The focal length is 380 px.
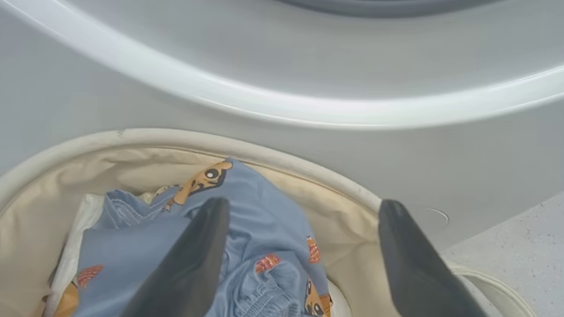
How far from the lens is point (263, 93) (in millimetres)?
278

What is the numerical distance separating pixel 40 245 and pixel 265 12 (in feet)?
0.727

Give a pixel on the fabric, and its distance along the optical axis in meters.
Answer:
[277, 260], 0.248 meters

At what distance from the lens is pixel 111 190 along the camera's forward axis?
0.309 m

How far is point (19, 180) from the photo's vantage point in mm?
246

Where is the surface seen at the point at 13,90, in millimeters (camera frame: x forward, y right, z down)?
(270, -182, -46)

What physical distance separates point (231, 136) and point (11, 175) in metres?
0.140

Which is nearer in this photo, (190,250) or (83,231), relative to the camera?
(190,250)

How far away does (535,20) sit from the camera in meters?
0.210

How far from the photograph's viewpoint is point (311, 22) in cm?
22.9

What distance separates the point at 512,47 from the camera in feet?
0.747

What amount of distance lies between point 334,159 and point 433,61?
11.1 centimetres

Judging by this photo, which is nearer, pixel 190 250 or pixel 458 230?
pixel 190 250

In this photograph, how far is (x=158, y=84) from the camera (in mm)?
257

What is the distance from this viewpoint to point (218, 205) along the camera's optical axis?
0.104 meters

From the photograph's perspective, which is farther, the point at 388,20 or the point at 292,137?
the point at 292,137

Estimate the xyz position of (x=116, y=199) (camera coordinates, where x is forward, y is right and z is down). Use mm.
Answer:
(309, -130, 32)

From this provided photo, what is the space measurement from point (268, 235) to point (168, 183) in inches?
4.03
